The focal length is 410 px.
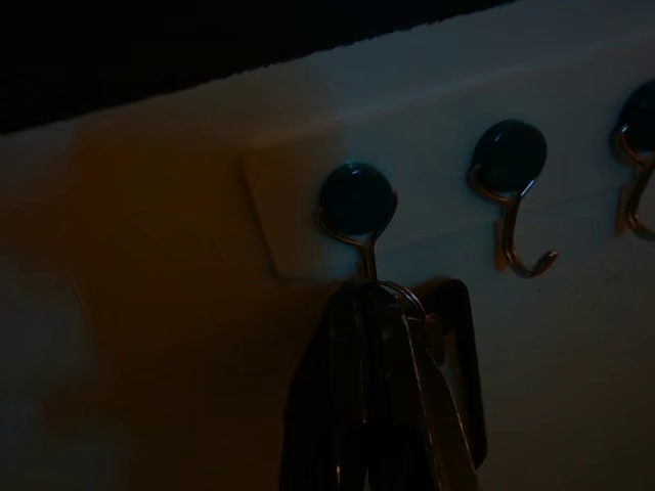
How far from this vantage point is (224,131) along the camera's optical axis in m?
0.094

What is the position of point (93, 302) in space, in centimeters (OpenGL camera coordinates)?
(-5.8, -1.3, -10.3)

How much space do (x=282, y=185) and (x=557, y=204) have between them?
7.6cm

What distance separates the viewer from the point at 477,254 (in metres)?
0.117

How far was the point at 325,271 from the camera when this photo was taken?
110 millimetres

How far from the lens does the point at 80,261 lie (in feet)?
0.322

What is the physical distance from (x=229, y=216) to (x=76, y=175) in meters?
0.034

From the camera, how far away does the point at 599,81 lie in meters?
0.103

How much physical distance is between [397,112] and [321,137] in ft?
0.062

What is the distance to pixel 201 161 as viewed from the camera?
0.312ft

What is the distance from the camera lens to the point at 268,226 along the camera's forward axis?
0.103 m

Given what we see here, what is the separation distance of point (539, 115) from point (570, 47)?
0.017m

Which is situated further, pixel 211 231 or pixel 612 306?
pixel 612 306

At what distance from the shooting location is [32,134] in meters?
0.089

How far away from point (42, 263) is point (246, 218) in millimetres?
49

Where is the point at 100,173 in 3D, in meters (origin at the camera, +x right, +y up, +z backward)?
(-0.050, 0.018, -0.092)

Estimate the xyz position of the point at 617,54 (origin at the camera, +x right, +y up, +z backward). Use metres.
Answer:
(0.072, 0.049, -0.102)

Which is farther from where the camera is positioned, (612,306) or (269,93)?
(612,306)

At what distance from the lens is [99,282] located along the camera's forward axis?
10.1 centimetres

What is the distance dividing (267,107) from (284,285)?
0.146ft

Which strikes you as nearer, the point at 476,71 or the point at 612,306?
the point at 476,71
